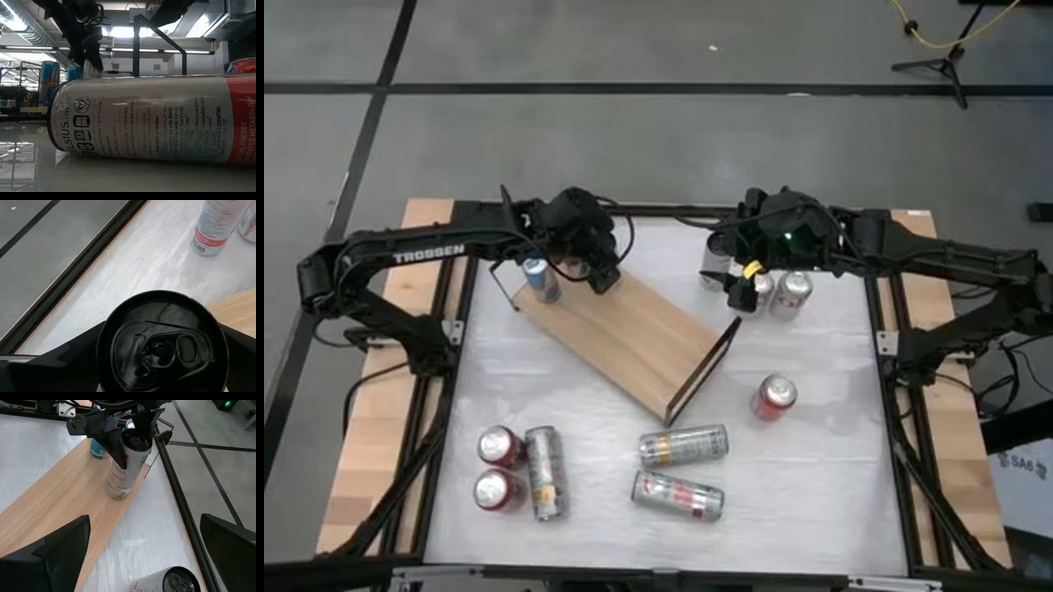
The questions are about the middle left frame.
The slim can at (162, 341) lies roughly 0.04 m from the fingertips.
